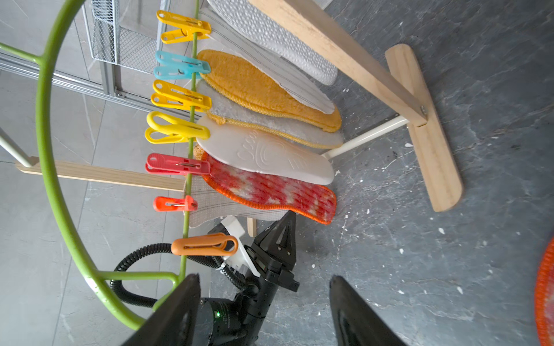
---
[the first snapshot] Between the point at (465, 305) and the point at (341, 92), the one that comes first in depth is the point at (465, 305).
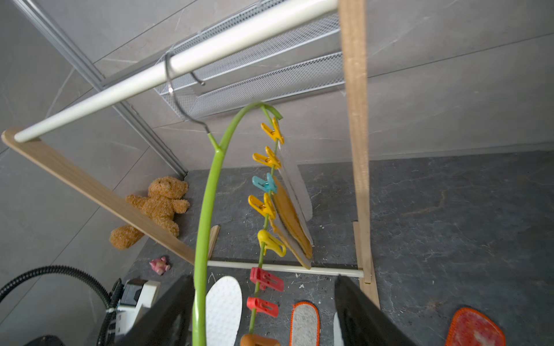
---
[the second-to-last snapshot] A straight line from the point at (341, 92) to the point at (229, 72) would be twenty-three centimetres long.
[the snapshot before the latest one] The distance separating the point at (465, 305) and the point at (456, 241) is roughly six centimetres.
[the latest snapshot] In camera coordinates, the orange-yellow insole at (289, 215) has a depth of thirty-four centimetres.
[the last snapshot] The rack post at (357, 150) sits sixteen centimetres from the camera.
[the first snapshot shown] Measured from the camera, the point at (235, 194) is twenty-one centimetres away.
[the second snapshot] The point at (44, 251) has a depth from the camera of fifty-four centimetres.
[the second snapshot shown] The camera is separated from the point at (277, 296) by forty-four centimetres.
